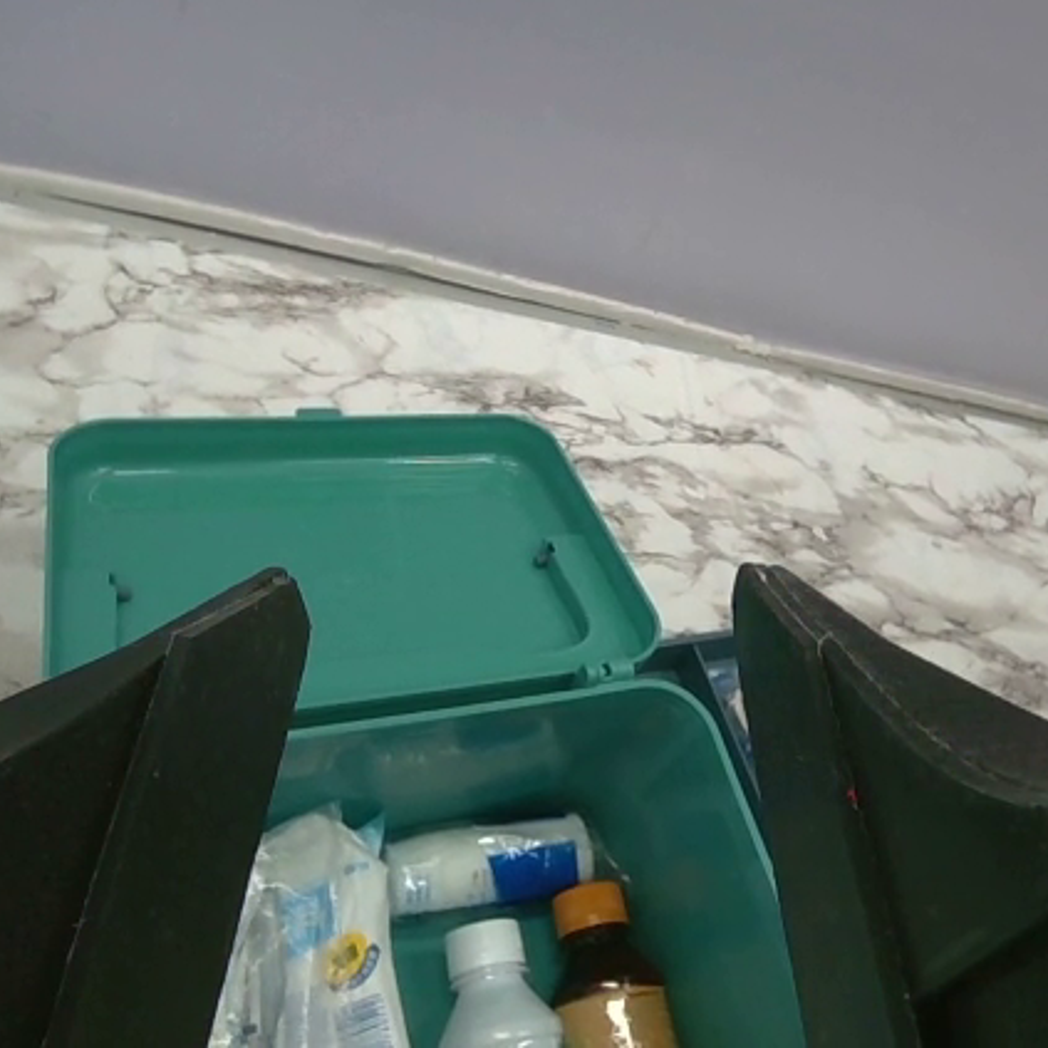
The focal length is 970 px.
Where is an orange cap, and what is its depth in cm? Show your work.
Pixel: (590, 905)
Opposite edges: (553, 914), (623, 900)
Size in the image = √((623 - 553)² + (914 - 900)²) = 71 px
True size ≈ 2.8 cm
Distance from the camera = focal length · true size / size in the image = 970 · 2.8 / 71 = 38.3 cm
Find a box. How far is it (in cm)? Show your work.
Pixel: (486, 628)
Opposite edges: (387, 819), (574, 472)
Size in the image = √((574 - 387)² + (819 - 472)²) = 394 px
True size ≈ 17.0 cm
Distance from the camera = focal length · true size / size in the image = 970 · 17.0 / 394 = 41.9 cm
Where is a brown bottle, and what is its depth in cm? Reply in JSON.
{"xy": [608, 1004], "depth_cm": 35.1}
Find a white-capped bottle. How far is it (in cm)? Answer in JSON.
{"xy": [496, 1012], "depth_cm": 34.2}
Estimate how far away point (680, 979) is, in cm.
36.5
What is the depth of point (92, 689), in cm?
9.4
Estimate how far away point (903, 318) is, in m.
0.72
